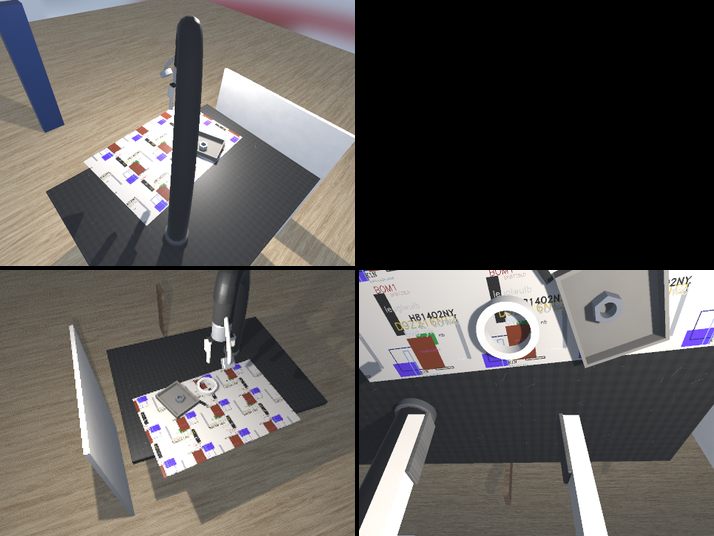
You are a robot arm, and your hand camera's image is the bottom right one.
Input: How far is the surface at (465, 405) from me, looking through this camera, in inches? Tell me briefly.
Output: 20.7in or so.
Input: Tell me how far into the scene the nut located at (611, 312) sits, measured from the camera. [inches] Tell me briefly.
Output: Around 14.5in.
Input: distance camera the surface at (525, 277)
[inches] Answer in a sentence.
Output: It's about 13.3in away.
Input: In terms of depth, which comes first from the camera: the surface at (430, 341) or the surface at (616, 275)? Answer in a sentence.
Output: The nearer one is the surface at (616, 275).
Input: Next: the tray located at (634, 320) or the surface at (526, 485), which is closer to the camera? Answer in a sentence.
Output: It looks like the tray located at (634, 320) is nearer.
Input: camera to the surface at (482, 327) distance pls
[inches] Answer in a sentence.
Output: The camera is 14.4in from the surface at (482, 327).
